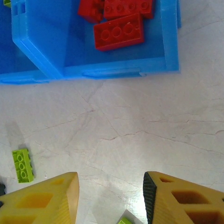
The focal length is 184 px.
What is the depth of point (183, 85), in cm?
23.1
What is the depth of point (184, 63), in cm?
22.9
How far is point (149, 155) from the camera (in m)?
0.256
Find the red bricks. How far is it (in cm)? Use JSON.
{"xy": [119, 31], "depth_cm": 23.7}
